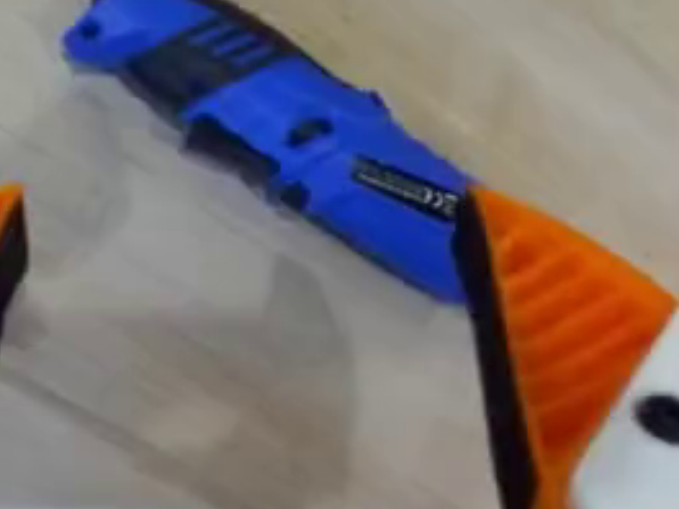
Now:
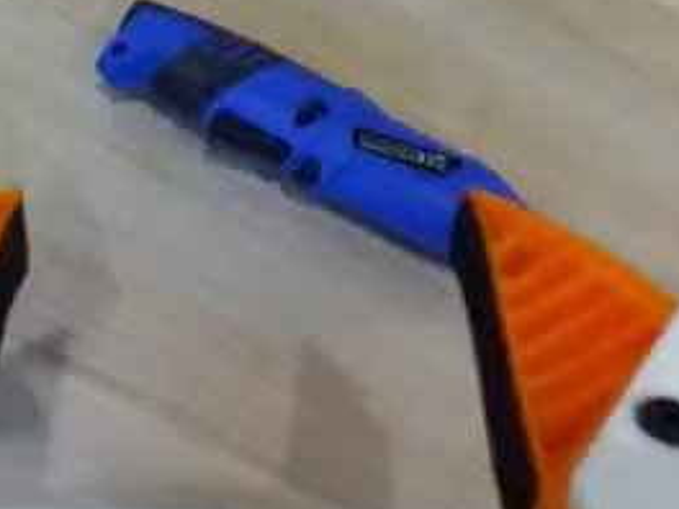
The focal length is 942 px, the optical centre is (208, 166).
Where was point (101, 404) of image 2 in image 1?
[44, 427]
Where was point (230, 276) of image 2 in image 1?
[204, 284]
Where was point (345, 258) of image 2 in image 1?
[334, 271]
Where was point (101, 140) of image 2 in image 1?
[70, 111]
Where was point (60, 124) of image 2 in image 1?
[23, 88]
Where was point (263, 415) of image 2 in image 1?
[225, 446]
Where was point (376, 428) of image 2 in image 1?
[346, 465]
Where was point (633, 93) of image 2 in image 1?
[660, 105]
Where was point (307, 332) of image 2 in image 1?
[283, 354]
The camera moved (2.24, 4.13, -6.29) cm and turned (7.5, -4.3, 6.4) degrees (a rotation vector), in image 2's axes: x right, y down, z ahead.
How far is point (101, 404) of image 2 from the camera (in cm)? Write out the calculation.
In image 1: (44, 427)
Lens distortion: small
Without the rotation = (44, 427) rotated by (-7.5, 4.3, -6.4) degrees = (148, 576)
Parallax in y = 576 - 404 = 172 px
Pixels from centre = 576 - 166 = 410 px
Depth = (focal length × move down - pixels from centre × move ahead) / parallax = (942 × 4.13 - 410 × (-6.29)) / 172 = (3890.46 - (-2578.9)) / 172 = 6469.36 / 172 = 37.6 cm
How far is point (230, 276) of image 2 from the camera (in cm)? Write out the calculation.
In image 1: (204, 284)
Lens distortion: small
Without the rotation = (204, 284) rotated by (-7.5, 4.3, -6.4) degrees = (296, 408)
Parallax in y = 408 - 276 = 132 px
Pixels from centre = 408 - 166 = 242 px
Depth = (focal length × move down - pixels from centre × move ahead) / parallax = (942 × 4.13 - 242 × (-6.29)) / 132 = (3890.46 - (-1522.18)) / 132 = 5412.64 / 132 = 41.0 cm
